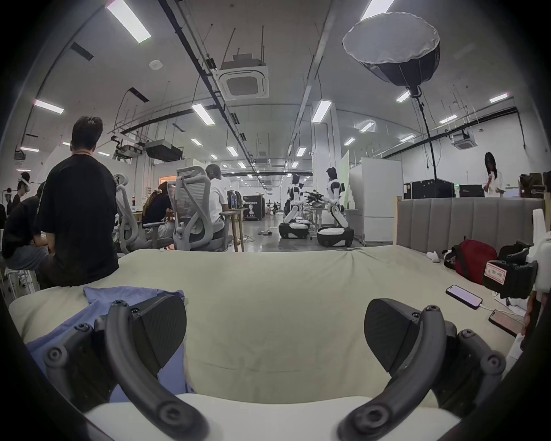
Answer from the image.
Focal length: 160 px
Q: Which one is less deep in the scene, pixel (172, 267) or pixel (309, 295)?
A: pixel (309, 295)
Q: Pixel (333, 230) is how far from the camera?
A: about 297.2 cm
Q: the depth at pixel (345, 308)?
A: about 39.2 cm
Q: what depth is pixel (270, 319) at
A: about 36.5 cm
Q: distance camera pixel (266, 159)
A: about 779.0 cm
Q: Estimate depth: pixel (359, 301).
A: about 41.7 cm
